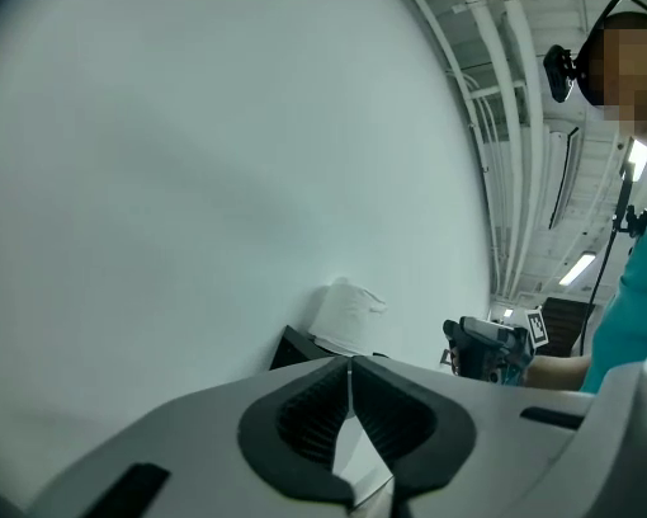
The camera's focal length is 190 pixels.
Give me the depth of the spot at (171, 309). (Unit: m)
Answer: 0.191 m, roughly.
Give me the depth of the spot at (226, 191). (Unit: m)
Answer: 0.220 m, roughly.
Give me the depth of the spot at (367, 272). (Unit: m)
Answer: 0.411 m, roughly.
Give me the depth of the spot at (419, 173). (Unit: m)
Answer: 0.544 m, roughly.
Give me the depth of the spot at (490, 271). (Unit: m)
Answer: 2.517 m, roughly.
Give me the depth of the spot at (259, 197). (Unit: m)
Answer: 0.249 m, roughly.
